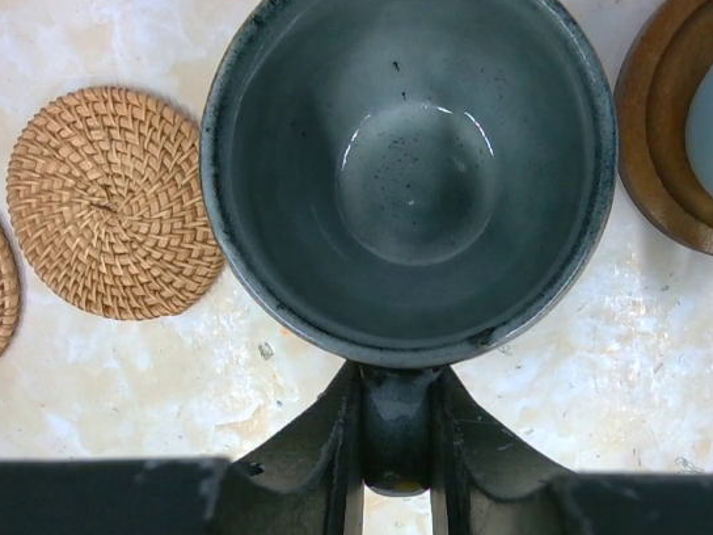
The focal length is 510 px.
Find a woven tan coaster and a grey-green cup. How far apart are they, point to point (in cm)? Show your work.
Woven tan coaster: pixel (104, 190), depth ≈ 21.2 cm
Grey-green cup: pixel (409, 147), depth ≈ 12.5 cm
Difference across the image ≈ 12.6 cm
Depth difference = 21.2 − 12.5 = 8.7 cm
Distance = √(difference across the image² + depth difference²) = √(12.6² + 8.7²) = 15.3 cm
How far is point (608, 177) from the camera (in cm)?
9.7
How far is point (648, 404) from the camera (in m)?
0.212
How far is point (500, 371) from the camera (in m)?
0.216
